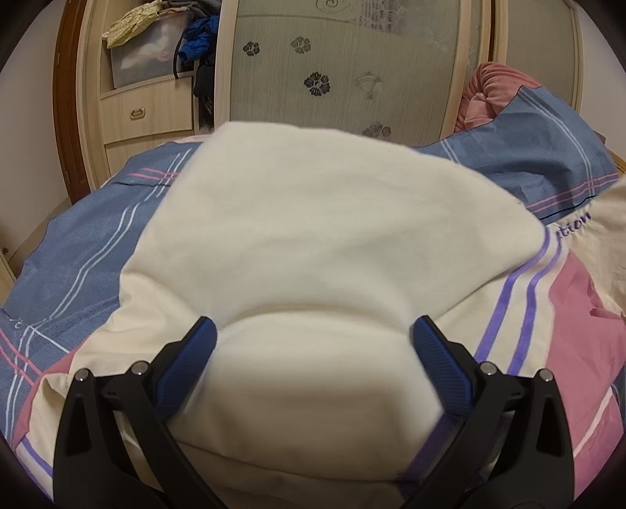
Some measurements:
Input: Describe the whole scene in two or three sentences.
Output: Two black gripper fingers with blue pads are positioned around a bunched-up piece of cream fabric. Blue, pink and cream bedding with stripes is spread around it. In the background there is a pale wooden wardrobe with a paw-print-decorated door and open shelving.
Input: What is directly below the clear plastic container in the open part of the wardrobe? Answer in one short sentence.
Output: A wooden drawer is below the container.
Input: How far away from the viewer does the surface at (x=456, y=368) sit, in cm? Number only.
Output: 6.8
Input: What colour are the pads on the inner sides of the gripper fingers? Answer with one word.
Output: Blue
